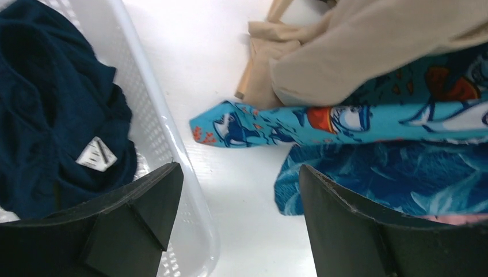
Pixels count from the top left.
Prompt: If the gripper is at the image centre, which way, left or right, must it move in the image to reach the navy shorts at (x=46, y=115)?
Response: left

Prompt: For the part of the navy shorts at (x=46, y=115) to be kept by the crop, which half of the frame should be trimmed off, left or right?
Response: right

